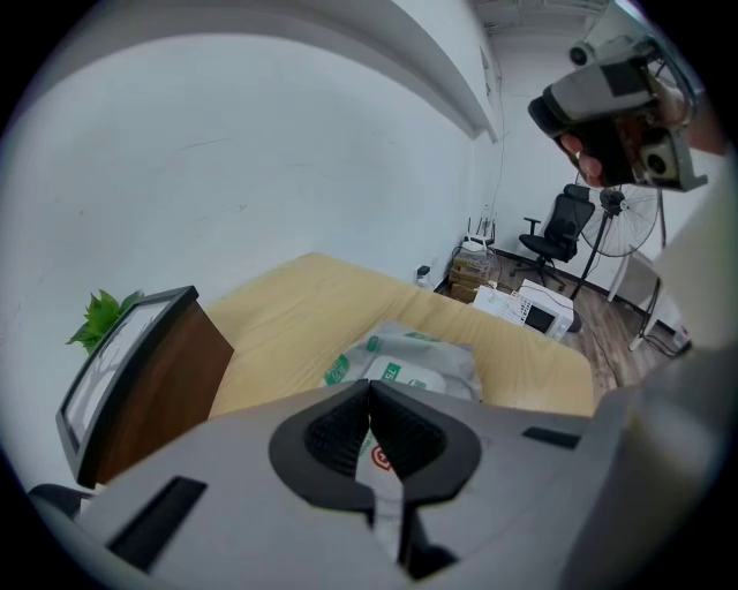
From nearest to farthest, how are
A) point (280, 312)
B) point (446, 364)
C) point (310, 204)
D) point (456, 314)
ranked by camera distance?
point (446, 364) < point (456, 314) < point (280, 312) < point (310, 204)

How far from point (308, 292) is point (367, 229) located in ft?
1.268

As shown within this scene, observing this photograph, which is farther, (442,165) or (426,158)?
(442,165)

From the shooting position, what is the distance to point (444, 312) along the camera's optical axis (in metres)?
0.246

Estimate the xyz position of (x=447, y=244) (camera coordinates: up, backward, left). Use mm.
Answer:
(419, -1344, -654)

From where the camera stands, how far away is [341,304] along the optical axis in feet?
0.907

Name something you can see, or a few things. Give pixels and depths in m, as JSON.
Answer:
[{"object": "pack", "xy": [421, 360], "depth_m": 0.138}]

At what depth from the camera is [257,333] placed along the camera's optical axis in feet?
0.770

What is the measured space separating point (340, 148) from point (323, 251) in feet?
1.010

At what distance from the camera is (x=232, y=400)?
0.498 ft

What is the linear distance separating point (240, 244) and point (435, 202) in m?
1.019

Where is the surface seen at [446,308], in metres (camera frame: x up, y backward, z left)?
(-0.020, -0.253, -0.119)

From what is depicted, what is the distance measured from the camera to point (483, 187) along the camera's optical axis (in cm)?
177.6

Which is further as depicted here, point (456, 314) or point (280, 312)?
point (280, 312)

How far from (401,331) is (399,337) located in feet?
0.063

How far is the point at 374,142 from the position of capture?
47.2 cm

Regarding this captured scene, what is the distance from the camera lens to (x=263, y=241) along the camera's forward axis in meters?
0.357

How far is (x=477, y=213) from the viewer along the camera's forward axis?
1.831 m
